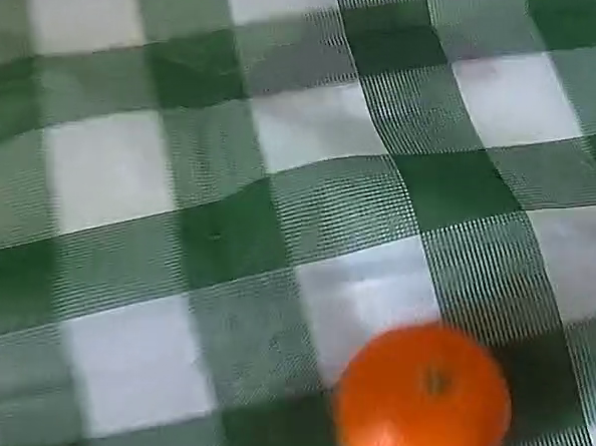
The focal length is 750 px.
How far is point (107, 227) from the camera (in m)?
0.20
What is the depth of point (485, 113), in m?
0.22
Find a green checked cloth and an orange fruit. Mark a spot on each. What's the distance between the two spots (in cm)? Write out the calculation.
Green checked cloth: at (72, 22), depth ≈ 21.7 cm
Orange fruit: at (423, 402), depth ≈ 16.2 cm
Offset across the image ≈ 15.0 cm
Depth offset = 21.7 - 16.2 = 5.5 cm
Total distance = sqrt(offset across the image^2 + depth offset^2) = sqrt(15.0^2 + 5.5^2) = 16.0 cm
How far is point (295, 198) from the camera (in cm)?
20.8
